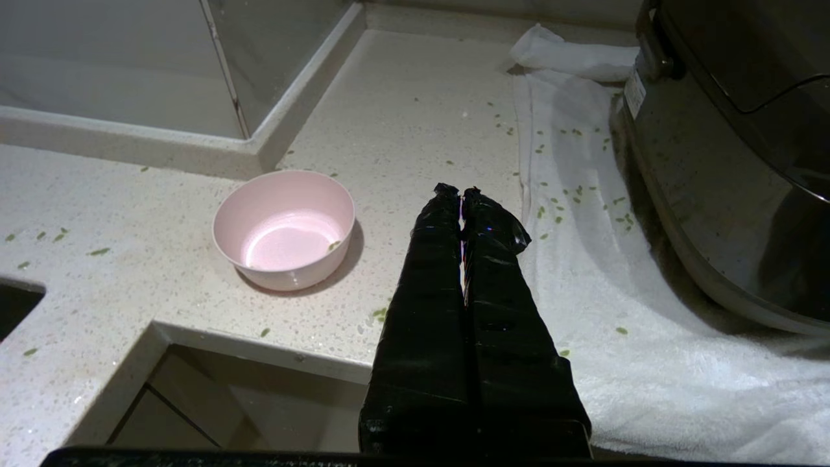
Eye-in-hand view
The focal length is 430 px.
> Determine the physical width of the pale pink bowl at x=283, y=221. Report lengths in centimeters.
11.7 centimeters
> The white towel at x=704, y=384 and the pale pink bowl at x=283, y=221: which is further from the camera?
the pale pink bowl
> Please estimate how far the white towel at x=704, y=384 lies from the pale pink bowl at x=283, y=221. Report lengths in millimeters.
387 millimeters
